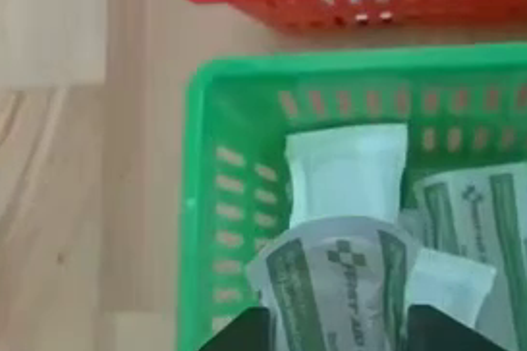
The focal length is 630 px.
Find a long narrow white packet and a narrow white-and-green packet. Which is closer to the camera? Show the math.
Long narrow white packet: pixel (348, 161), depth: about 16.2 cm
Narrow white-and-green packet: pixel (331, 276), depth: about 10.5 cm
Compare the depths: 10.5 < 16.2
Answer: narrow white-and-green packet
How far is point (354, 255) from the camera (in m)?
0.104
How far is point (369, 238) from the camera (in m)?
0.103
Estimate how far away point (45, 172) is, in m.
0.219
